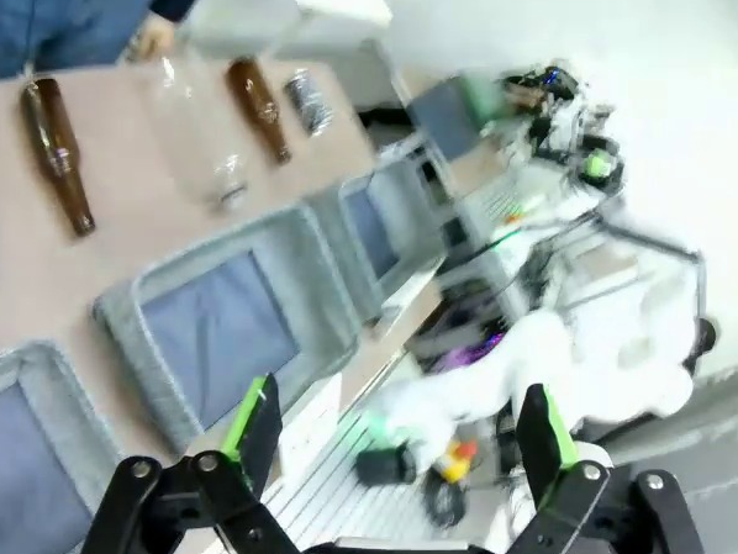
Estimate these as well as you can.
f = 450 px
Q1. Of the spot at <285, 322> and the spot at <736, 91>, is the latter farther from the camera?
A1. yes

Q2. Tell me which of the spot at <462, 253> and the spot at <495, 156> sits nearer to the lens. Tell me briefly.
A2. The spot at <462, 253>, it seems.

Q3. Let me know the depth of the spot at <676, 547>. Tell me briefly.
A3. The depth is 0.07 metres.

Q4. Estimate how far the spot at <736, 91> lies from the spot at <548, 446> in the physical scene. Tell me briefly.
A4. Roughly 3.29 metres in a straight line.

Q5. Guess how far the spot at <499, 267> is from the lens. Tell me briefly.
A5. Approximately 1.87 metres.

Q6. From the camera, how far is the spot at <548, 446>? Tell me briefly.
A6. The camera is 0.12 metres from the spot at <548, 446>.

